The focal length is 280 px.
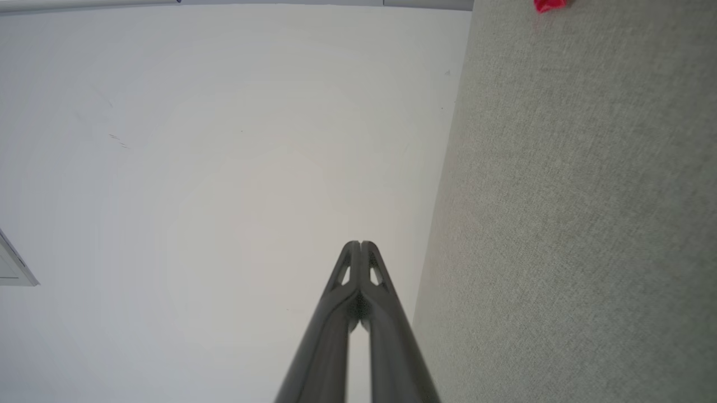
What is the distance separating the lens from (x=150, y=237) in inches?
25.78

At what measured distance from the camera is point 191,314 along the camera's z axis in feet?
2.485

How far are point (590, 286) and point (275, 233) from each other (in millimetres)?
616

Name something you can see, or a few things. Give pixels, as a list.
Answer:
- garment (550, 5)

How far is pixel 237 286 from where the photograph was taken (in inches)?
28.53

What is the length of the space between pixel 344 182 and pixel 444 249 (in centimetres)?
32.3

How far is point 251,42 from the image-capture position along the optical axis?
0.497 metres

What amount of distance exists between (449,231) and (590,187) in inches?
7.73

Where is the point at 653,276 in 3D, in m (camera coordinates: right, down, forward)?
(0.127, 0.033, 0.111)

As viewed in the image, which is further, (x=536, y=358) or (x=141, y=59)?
(x=141, y=59)

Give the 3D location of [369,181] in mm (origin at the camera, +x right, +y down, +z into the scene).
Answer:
(29, -42, 625)

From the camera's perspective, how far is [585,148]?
0.478 ft

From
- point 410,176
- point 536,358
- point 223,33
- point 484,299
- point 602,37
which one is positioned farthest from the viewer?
point 410,176

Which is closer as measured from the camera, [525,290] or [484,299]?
[525,290]

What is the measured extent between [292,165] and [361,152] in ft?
0.500

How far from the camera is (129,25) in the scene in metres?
0.469

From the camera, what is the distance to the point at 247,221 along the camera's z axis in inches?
25.65

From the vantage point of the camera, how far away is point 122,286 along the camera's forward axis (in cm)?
71.0
